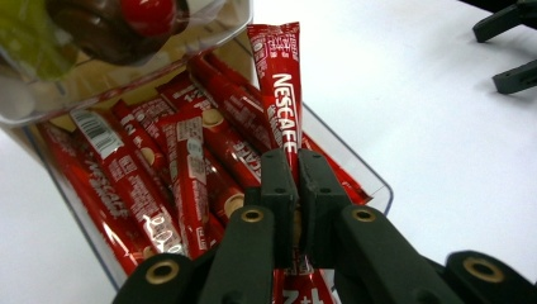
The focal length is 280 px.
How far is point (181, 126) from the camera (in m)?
0.160
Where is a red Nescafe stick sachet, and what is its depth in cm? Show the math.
Location: (118, 156)
Opposite edges: (117, 188), (144, 170)
Apparent size = sqrt((144 - 117)^2 + (188 - 170)^2) = 32 px
True size: about 1.5 cm
Distance = focal length * true size / apparent size = 280 * 1.5 / 32 = 13.1 cm
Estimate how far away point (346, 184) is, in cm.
14.4
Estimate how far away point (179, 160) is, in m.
0.142
